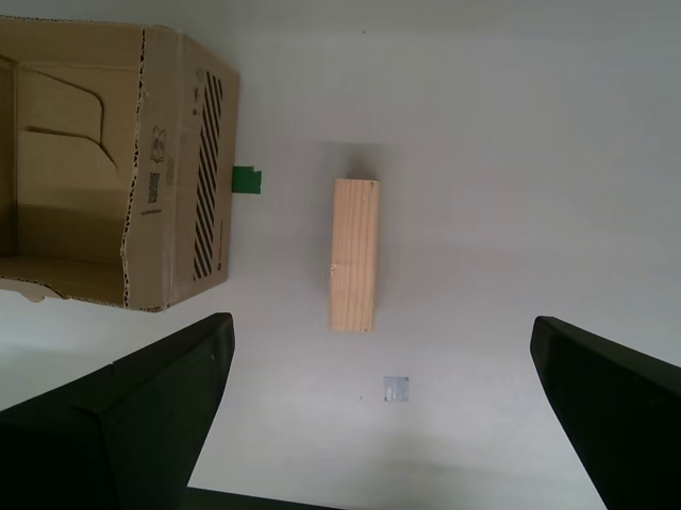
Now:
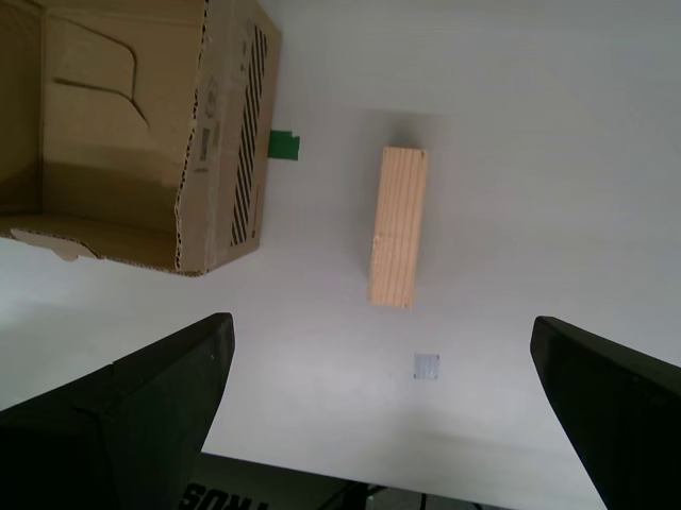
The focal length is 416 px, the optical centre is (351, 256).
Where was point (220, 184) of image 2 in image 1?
[177, 222]
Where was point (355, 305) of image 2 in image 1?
[324, 331]
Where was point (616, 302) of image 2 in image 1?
[576, 316]
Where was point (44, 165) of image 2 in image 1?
[18, 209]
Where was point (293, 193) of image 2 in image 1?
[257, 226]
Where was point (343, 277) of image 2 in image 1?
[310, 305]
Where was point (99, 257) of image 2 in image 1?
[64, 297]
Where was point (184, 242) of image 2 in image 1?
[132, 282]
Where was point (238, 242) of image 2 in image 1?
[202, 276]
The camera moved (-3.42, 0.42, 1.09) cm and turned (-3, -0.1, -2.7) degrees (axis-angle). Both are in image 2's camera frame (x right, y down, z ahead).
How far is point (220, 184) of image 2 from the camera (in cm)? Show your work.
Same point in image 1: (177, 222)
Lens distortion: small
Corrected for the turn = (177, 222) rotated by (3, 0.1, 2.7) degrees = (179, 192)
Shift in x = 179 - 220 = -41 px
Pixels from centre = 179 - 351 = -172 px
Depth = (focal length * move right - pixels from centre * move ahead) / shift = (416 * (-3.42) - (-172) * 1.09) / (-41) = (-1422.72 - (-187.48)) / (-41) = -1235.24 / (-41) = 30.1 cm
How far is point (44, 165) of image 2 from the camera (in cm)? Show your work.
Same point in image 1: (18, 209)
Lens distortion: too large to triangulate
Depth by eye ≈ 40.9 cm
